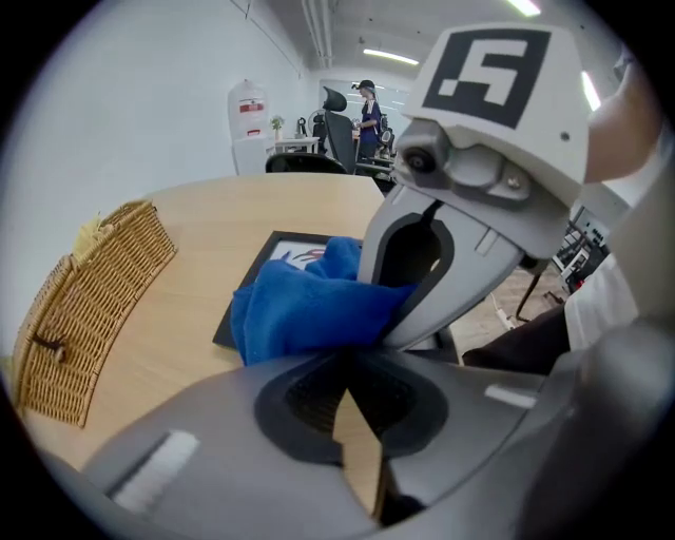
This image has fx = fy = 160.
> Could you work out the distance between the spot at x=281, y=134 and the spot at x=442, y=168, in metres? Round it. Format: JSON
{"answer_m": 2.41}
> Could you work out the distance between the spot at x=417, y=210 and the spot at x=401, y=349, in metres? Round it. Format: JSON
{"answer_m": 0.10}
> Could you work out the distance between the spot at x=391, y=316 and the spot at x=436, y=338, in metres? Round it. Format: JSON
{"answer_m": 0.06}
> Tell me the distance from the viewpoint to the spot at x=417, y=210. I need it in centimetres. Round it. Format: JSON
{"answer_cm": 10}
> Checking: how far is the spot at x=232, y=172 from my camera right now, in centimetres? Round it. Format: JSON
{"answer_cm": 107}
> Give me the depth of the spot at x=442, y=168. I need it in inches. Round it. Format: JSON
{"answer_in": 3}
